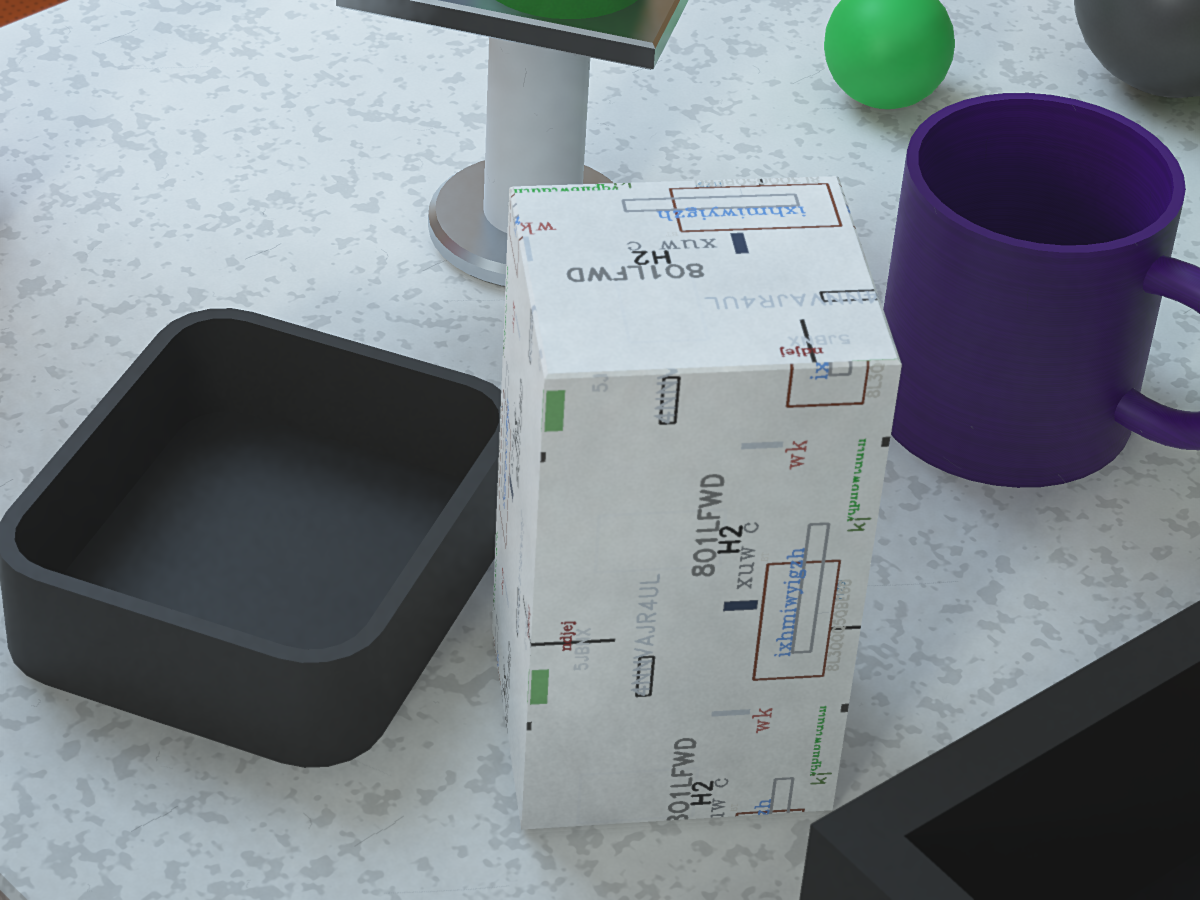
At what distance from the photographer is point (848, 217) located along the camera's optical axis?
1.979 feet

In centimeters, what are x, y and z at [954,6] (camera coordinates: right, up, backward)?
(11.5, 14.4, -92.6)

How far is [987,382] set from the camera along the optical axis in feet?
2.37

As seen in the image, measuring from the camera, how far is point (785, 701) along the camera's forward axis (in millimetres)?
626

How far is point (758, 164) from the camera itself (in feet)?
2.79

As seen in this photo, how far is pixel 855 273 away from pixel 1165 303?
24.5cm

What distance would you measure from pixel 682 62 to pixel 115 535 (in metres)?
0.28

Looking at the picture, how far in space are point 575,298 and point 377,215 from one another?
254 millimetres

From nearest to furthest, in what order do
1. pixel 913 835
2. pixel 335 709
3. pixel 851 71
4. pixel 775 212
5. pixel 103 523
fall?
pixel 913 835 → pixel 775 212 → pixel 335 709 → pixel 103 523 → pixel 851 71

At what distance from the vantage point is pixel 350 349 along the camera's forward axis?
28.27 inches

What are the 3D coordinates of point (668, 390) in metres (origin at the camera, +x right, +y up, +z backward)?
(0.014, 0.012, -0.564)

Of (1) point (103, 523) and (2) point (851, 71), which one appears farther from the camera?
(2) point (851, 71)

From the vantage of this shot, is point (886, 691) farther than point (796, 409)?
Yes

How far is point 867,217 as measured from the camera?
2.732ft

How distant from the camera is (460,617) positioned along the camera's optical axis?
0.69 m

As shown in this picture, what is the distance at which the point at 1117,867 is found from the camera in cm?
62.0

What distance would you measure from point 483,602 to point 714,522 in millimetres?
125

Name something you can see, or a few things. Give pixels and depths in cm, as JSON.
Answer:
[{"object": "box", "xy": [685, 495], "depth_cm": 58.2}]
